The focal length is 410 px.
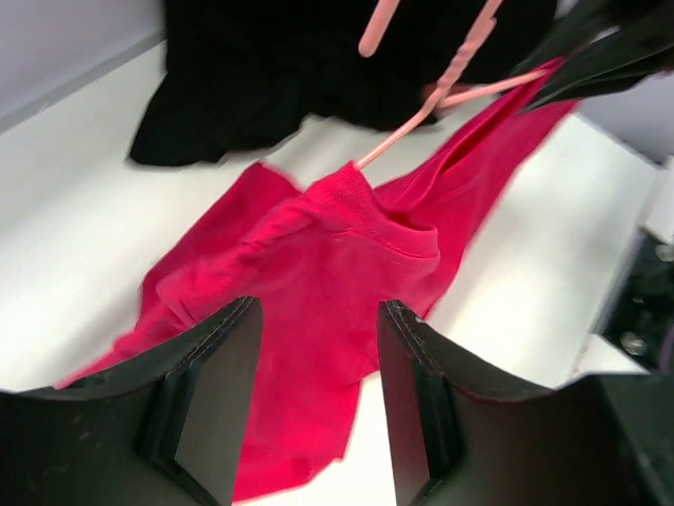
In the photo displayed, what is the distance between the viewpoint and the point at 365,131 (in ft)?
1.896

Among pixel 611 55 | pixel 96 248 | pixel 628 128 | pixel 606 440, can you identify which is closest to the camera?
pixel 606 440

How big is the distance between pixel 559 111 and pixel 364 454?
0.344 m

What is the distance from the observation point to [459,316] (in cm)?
48.4

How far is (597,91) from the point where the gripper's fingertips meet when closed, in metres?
0.235

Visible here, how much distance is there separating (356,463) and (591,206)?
486 millimetres

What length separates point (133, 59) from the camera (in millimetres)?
563

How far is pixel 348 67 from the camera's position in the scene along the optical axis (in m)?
0.576

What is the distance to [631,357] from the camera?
49.2 cm

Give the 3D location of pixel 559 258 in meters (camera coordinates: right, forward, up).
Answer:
(0.302, 0.543, 0.001)

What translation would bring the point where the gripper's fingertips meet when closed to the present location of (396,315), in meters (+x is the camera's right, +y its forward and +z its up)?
(0.024, -0.030, 0.001)

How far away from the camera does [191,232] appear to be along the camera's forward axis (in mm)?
453

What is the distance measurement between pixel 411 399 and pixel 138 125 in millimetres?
534

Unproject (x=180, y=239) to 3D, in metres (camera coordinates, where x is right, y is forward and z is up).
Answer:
(-0.167, 0.450, 0.021)

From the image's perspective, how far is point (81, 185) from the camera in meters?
0.472

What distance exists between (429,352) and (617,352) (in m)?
0.527

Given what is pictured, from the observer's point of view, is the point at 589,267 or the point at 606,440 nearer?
the point at 606,440

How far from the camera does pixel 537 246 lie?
545 millimetres

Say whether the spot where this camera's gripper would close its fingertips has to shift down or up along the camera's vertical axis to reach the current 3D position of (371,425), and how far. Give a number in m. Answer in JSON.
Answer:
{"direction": "down", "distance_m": 0.152}

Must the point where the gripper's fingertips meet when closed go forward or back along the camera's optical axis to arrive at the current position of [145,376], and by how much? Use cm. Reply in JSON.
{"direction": "back", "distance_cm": 7.4}

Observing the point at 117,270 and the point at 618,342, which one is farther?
the point at 618,342

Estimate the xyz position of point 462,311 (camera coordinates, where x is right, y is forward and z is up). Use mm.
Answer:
(154, 488, -62)

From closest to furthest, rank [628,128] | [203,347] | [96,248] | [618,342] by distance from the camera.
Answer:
1. [203,347]
2. [96,248]
3. [618,342]
4. [628,128]

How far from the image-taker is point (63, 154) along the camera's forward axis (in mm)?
485

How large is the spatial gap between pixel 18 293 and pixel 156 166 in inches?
7.85

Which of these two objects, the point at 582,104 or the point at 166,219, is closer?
the point at 166,219

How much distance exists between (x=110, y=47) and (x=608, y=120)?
78.6cm
